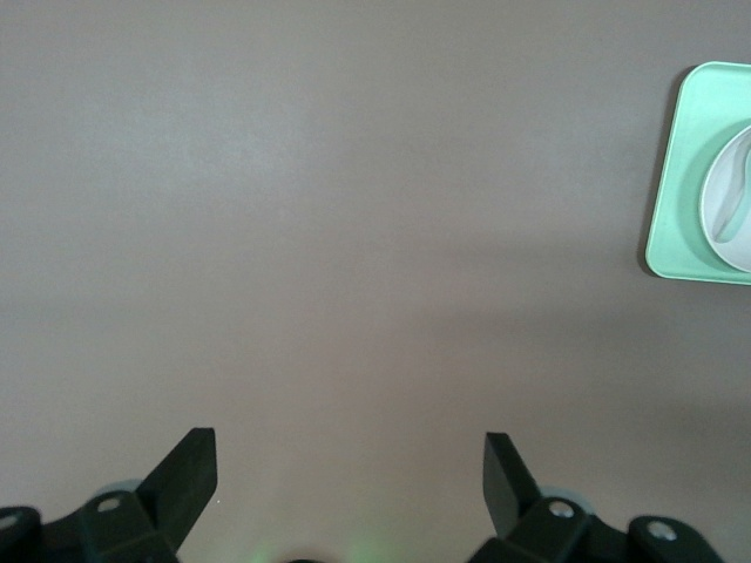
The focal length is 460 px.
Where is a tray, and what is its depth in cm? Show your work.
Location: (712, 108)
Edges: (698, 67), (698, 279)
Size in the image = 279 - 67 = 212 px
Actual size ~ 26.6 cm
Distance = focal length * actual size / size in the image = 460 * 26.6 / 212 = 57.7 cm
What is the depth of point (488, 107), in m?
0.561
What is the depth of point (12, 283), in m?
0.595
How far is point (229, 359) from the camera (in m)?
0.620
